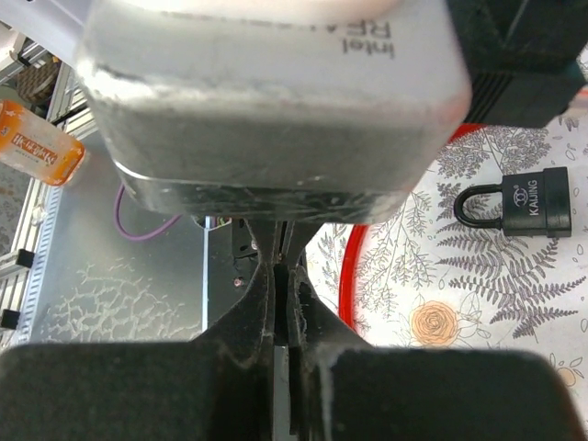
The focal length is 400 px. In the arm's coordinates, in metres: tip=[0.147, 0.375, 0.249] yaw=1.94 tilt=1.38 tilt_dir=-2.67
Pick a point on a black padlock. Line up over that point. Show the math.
Black padlock: at (536, 203)
Spot straight below the gripper: (417, 360)
Error right in the picture: about 0.115 m
Error up in the picture: about 0.110 m
Picture right, in the arm's axes = (cos(yaw), sin(yaw)) = (cos(1.94), sin(1.94)) = (-0.361, 0.933)
Picture up, in the arm's axes = (-sin(yaw), cos(yaw)) = (-0.933, -0.361)
Move = error right * picture right + error up * picture up = 0.115 * (-0.361, 0.933) + 0.110 * (-0.933, -0.361) = (-0.144, 0.068) m
Goal = tip + move = (0.147, 0.375) + (-0.144, 0.068) = (0.003, 0.443) m
Distance to move = sqrt((-0.144)^2 + 0.068^2) = 0.159 m
Lined up already (within 0.02 m)? 0.159 >= 0.02, so no
